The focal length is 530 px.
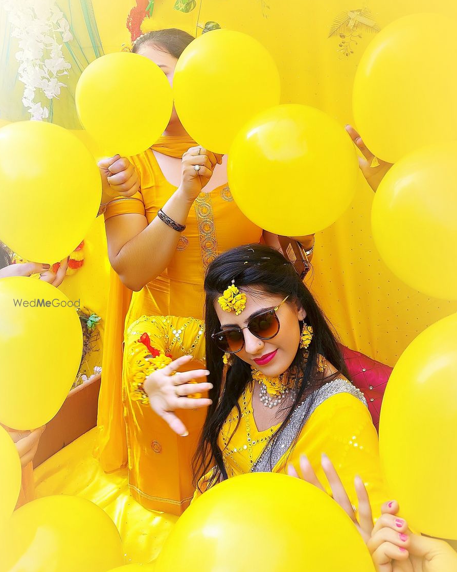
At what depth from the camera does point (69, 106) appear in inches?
88.1

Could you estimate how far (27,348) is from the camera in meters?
1.01

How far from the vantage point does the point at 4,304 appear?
1.01 meters

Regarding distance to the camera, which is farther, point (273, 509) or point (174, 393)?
point (174, 393)

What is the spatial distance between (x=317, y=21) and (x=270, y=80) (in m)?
0.75

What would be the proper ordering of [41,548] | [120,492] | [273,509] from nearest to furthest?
[273,509]
[41,548]
[120,492]

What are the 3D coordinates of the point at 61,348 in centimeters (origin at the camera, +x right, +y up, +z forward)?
(-34, -13, 107)

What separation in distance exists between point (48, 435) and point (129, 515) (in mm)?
553

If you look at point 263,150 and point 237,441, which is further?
point 237,441

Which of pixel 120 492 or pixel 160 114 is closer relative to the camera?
pixel 160 114

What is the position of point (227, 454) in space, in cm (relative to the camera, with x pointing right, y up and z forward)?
(0, -44, 138)

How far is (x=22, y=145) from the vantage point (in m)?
1.06

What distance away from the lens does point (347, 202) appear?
1.13 meters

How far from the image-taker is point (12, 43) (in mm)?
2116

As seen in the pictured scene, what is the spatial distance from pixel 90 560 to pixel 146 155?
1.08 metres

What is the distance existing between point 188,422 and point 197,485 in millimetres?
222

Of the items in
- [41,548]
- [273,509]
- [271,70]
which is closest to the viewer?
[273,509]

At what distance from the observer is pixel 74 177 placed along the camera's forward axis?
1.09 metres

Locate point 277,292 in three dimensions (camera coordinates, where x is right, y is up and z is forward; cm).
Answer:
(12, -2, 130)

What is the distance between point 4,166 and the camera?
1.04 m

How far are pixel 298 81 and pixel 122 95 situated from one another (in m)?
0.91

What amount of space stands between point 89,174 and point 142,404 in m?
0.82

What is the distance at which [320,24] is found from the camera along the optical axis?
5.88ft
